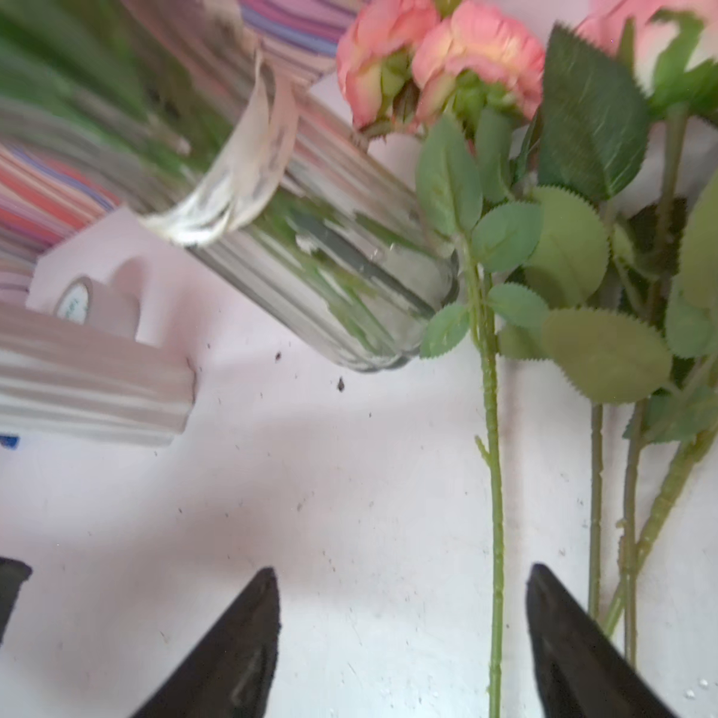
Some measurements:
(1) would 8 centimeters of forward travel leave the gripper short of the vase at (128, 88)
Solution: No.
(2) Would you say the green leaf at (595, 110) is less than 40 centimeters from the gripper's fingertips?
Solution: Yes.
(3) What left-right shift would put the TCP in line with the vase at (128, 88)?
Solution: 0.076 meters to the left.
